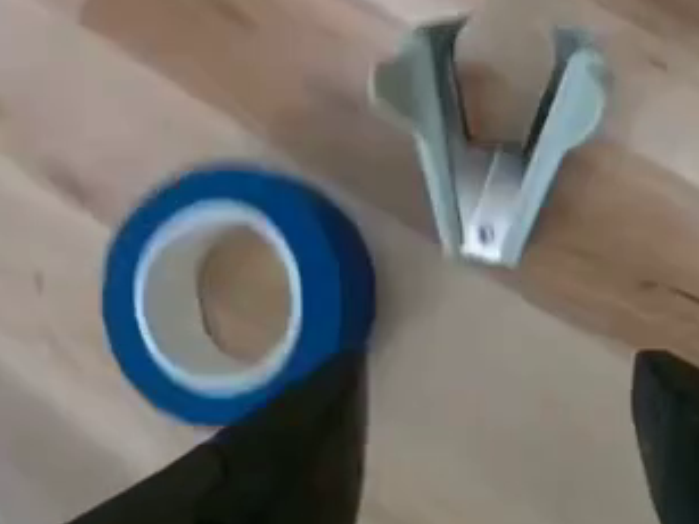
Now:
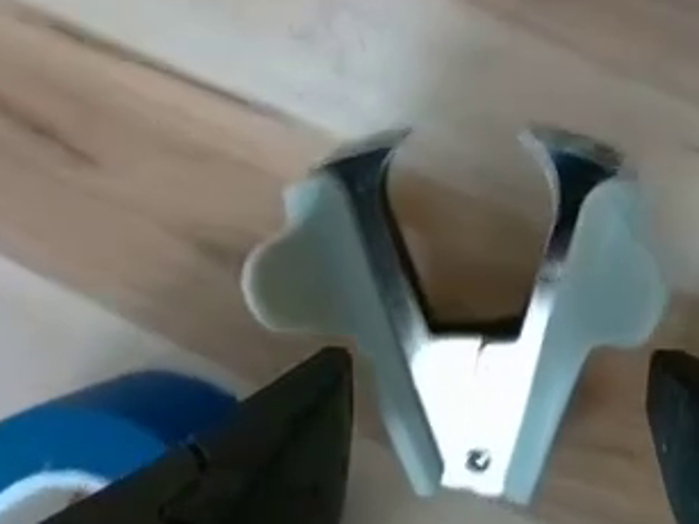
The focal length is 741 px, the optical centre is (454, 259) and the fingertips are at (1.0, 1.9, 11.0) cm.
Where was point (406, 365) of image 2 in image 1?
[450, 161]
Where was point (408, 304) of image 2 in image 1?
[457, 123]
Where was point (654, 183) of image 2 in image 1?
[620, 78]
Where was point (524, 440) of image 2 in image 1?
[516, 222]
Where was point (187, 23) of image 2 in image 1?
out of view
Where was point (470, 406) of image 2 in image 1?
[484, 196]
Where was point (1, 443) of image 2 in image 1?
[185, 185]
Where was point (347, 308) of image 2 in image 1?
[421, 115]
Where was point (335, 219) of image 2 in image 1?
[421, 60]
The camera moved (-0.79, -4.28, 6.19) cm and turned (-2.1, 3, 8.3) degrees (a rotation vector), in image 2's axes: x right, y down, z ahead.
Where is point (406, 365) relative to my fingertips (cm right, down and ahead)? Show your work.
Match in image 1: (450, 161)
Lens distortion: small
Corrected for the turn = (450, 161) rotated by (2.1, -3, -8.3) degrees = (395, 138)
Shift in y = 138 - 365 = -227 px
Pixels from centre = 138 - 259 = -121 px
Depth = (focal length * move down - pixels from centre * move ahead) / shift = (741 * (-4.28) - (-121) * 6.19) / (-227) = (-3171.48 - (-748.99)) / (-227) = -2422.49 / (-227) = 10.7 cm
Right of the camera = (x - centre x) * depth / focal length = (406 - 454) * 10.7 / 741 = -0.7 cm
Down from the camera = (y - centre y) * depth / focal length = (365 - 259) * 10.7 / 741 = 1.5 cm
Offset = (right, down, depth) - fingertips = (-0.7, 1.5, 10.7) - (1.0, 1.9, 11.0) = (-1.7, -0.4, -0.3) cm
Between the fingers? yes
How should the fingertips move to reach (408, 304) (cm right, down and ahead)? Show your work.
Match in image 1: (457, 123)
Lens distortion: small
Corrected for the turn = (457, 123) rotated by (2.1, -3, -8.3) degrees = (396, 98)
Shift in y = 98 - 304 = -206 px
Pixels from centre = 98 - 259 = -161 px
Depth = (focal length * move down - pixels from centre * move ahead) / shift = (741 * (-4.28) - (-161) * 6.19) / (-206) = (-3171.48 - (-996.59)) / (-206) = -2174.89 / (-206) = 10.6 cm
Right of the camera = (x - centre x) * depth / focal length = (408 - 454) * 10.6 / 741 = -0.7 cm
Down from the camera = (y - centre y) * depth / focal length = (304 - 259) * 10.6 / 741 = 0.6 cm
Offset = (right, down, depth) - fingertips = (-0.7, 0.6, 10.6) - (1.0, 1.9, 11.0) = (-1.7, -1.3, -0.4) cm
Between the fingers? maybe
